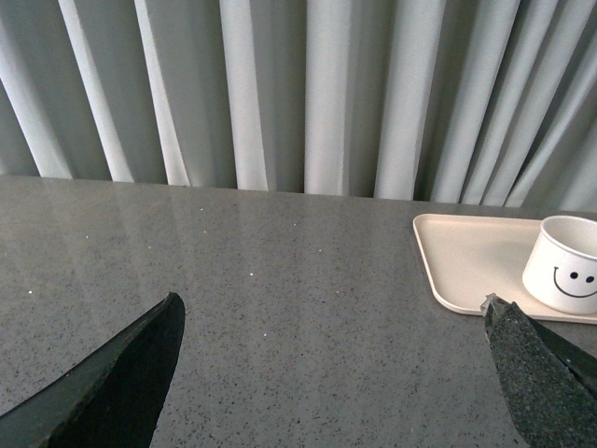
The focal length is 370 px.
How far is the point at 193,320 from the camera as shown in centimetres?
41.9

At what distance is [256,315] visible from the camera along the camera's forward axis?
1.400 ft

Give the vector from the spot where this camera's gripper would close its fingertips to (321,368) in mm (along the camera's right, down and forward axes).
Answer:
(14, 115, 265)

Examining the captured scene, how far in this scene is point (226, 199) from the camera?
67.7cm

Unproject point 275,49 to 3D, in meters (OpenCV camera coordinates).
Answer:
(-0.034, -0.280, 0.574)

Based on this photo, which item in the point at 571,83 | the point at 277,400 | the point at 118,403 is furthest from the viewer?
the point at 571,83

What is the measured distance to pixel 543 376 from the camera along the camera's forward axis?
77 mm

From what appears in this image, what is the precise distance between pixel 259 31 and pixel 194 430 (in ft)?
1.684

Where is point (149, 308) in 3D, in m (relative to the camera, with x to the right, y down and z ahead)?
(-0.174, 0.093, 0.436)

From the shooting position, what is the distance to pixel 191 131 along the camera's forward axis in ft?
2.134

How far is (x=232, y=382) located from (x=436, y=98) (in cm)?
52.9

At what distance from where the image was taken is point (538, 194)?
671 millimetres

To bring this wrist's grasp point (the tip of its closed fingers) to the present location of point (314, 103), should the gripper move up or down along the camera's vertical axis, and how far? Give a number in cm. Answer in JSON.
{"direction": "up", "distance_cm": 22.5}

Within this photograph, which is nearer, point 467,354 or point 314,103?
point 467,354

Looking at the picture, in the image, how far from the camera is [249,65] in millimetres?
562

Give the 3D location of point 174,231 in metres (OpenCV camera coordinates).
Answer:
(-0.191, 0.004, 0.580)

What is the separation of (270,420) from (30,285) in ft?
1.196

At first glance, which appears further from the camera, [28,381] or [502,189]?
[502,189]

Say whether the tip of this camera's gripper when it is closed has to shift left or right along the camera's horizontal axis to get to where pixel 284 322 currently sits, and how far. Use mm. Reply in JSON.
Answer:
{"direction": "left", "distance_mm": 24}

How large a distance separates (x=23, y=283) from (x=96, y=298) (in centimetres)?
11.1

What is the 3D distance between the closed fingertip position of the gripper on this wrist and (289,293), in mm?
362

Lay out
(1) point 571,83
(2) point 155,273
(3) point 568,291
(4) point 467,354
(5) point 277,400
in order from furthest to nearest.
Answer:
(1) point 571,83 → (2) point 155,273 → (3) point 568,291 → (4) point 467,354 → (5) point 277,400

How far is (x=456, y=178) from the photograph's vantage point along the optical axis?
2.128 ft

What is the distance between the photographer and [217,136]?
0.687 metres

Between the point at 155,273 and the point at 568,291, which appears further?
the point at 155,273

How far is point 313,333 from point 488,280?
0.250 m

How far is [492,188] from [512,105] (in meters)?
0.149
